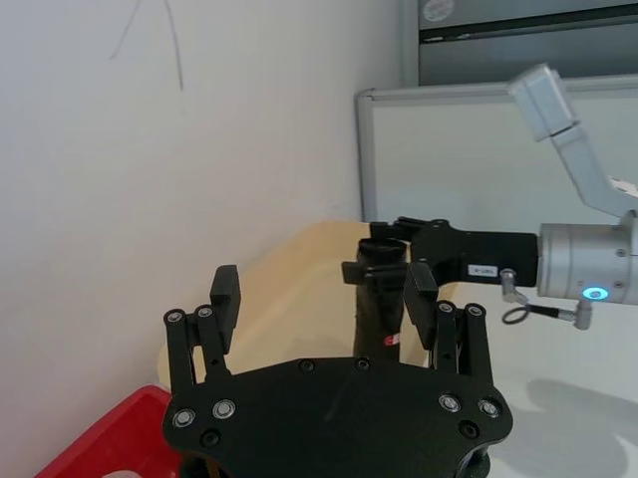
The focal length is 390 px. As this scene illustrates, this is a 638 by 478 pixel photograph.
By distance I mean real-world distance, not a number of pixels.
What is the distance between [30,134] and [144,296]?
20.4 centimetres

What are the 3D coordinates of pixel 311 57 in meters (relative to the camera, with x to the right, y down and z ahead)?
(-0.011, -0.307, 0.653)

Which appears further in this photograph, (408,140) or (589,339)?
(408,140)

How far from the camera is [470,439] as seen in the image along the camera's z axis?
9.6 centimetres

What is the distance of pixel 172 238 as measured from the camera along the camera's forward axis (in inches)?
18.60

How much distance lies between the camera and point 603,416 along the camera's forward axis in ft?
1.50

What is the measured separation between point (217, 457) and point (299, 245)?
53.6cm

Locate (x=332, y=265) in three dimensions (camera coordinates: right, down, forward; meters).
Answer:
(0.024, 0.041, 0.655)

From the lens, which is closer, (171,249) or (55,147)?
(55,147)

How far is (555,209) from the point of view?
75.5cm

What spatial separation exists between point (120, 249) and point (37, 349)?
118 millimetres

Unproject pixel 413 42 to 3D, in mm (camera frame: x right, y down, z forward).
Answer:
(249, -519, 1019)

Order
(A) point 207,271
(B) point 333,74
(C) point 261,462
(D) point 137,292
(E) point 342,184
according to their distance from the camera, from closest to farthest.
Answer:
(C) point 261,462, (D) point 137,292, (A) point 207,271, (B) point 333,74, (E) point 342,184

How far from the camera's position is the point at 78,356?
0.40 meters

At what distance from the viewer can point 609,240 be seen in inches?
11.95

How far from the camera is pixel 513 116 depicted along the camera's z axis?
712mm

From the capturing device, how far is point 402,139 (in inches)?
32.09

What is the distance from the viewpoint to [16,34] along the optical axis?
0.989ft

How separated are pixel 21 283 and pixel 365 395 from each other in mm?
357

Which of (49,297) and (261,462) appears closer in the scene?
(261,462)

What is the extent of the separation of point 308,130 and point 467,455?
64.2cm

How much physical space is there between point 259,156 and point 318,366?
50.2cm

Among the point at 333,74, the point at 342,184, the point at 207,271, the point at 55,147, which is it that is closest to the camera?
the point at 55,147
